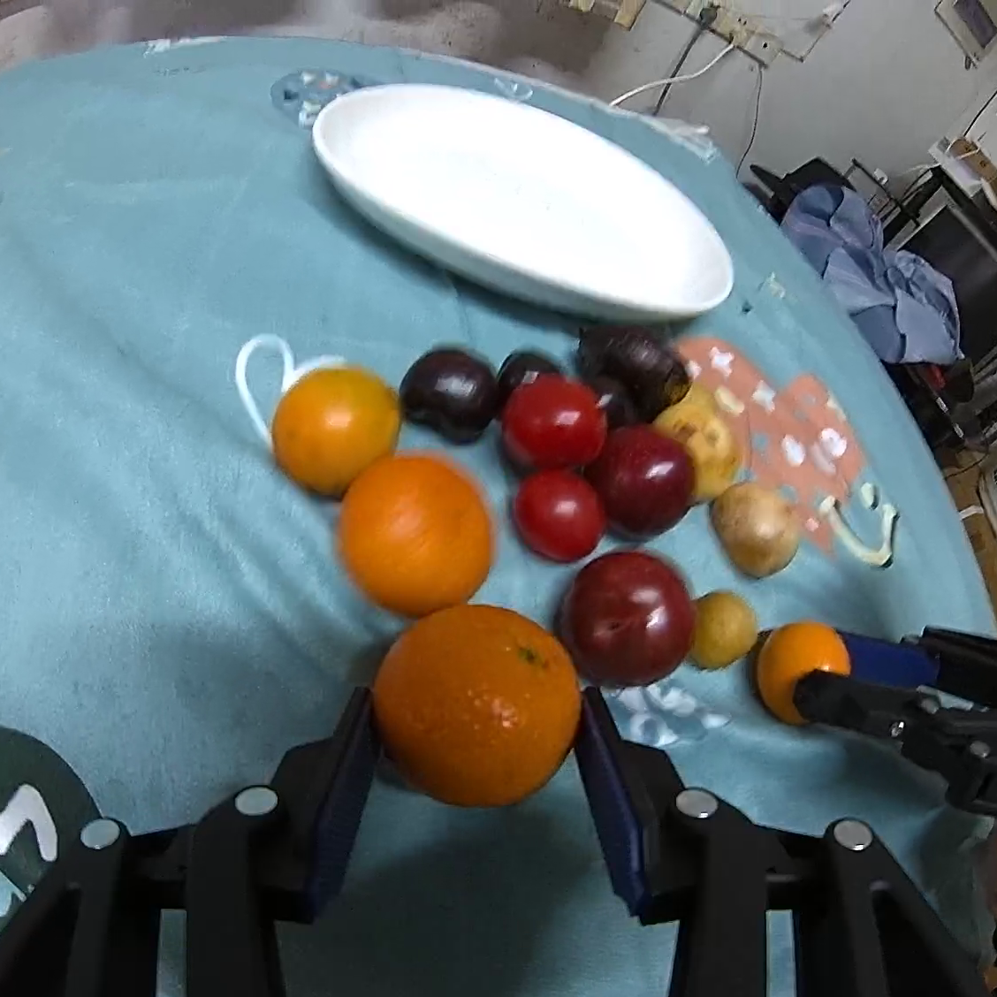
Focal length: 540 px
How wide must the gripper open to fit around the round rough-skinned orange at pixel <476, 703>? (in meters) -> About 0.041 meters.
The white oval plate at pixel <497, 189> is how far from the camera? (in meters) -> It's about 0.267 meters away.
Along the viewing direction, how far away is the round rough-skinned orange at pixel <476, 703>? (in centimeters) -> Estimated at 9.7 centimeters.
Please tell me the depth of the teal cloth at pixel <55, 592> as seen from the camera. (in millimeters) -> That's 118 millimeters.
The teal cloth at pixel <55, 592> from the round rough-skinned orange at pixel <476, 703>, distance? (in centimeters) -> Roughly 12.0 centimeters.
